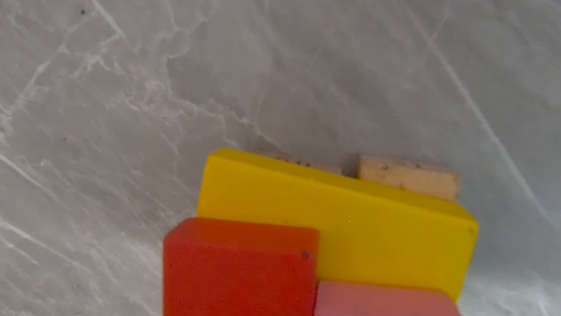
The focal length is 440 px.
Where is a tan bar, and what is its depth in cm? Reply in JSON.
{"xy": [409, 177], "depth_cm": 10.8}
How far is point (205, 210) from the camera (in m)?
0.097
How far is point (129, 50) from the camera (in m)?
0.123
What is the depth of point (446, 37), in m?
0.115
